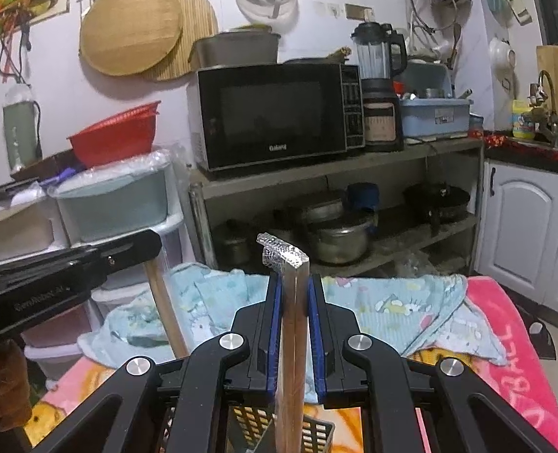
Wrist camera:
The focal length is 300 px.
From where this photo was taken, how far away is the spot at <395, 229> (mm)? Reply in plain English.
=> Seen from the camera, the spot at <395, 229> lies at a depth of 1169 millimeters.
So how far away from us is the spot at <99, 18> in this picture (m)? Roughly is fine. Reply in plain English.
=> The camera is separated from the spot at <99, 18> by 0.72 meters.
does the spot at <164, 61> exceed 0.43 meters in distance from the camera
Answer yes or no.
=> Yes
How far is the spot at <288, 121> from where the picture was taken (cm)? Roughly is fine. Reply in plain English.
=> Relative to the camera, the spot at <288, 121> sits at a depth of 75 centimeters.
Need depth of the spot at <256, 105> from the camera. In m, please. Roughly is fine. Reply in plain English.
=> The spot at <256, 105> sits 0.71 meters from the camera.
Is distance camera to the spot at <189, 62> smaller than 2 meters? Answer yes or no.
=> Yes
